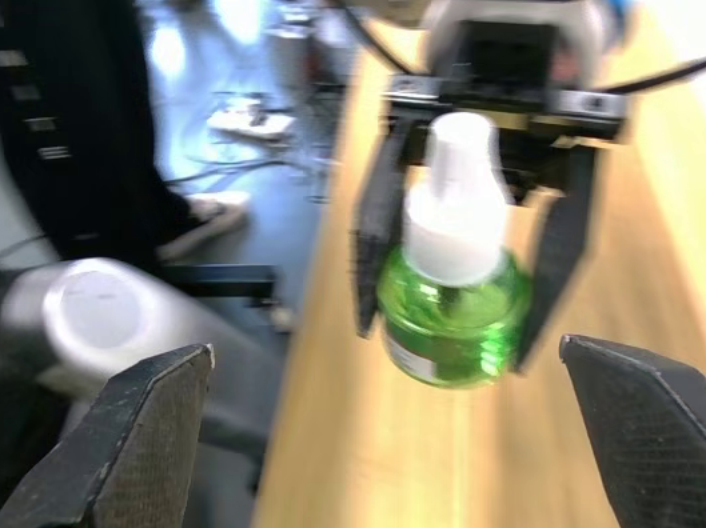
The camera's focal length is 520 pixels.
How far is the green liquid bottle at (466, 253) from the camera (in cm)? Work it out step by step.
Physical size ≈ 3.3 cm
Opposite edges: (403, 234), (519, 269)
Size in the image = √((519 - 403)² + (269 - 234)²) = 121 px
Distance from the camera = focal length × physical size / size in the image = 520 × 3.3 / 121 = 14.2 cm
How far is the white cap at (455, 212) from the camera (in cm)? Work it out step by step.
Physical size ≈ 4.1 cm
Opposite edges: (446, 284), (469, 114)
Size in the image = √((469 - 446)² + (284 - 114)²) = 172 px
Distance from the camera = focal length × physical size / size in the image = 520 × 4.1 / 172 = 12.4 cm
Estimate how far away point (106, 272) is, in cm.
36.6
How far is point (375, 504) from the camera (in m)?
0.242
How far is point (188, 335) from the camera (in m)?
0.395
